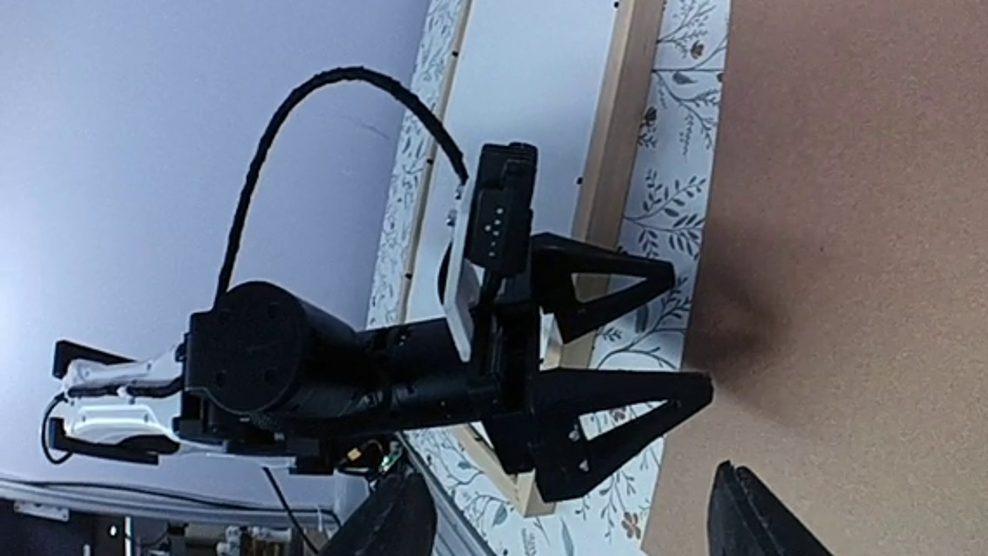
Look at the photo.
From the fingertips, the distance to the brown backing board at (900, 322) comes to 182 millimeters.
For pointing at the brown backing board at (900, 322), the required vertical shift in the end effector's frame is down.
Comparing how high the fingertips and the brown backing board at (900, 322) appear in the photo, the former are lower.
